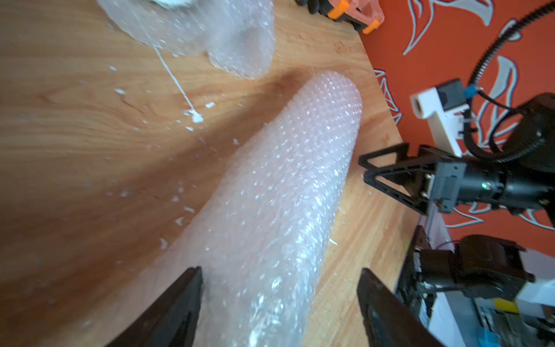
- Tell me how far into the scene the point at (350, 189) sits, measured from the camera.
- ~32.6 centimeters
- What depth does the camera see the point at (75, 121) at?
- ~13.1 centimeters
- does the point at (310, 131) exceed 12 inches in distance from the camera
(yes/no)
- no
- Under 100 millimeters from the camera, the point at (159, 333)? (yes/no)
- yes
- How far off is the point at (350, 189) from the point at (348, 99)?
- ~14.9 centimeters
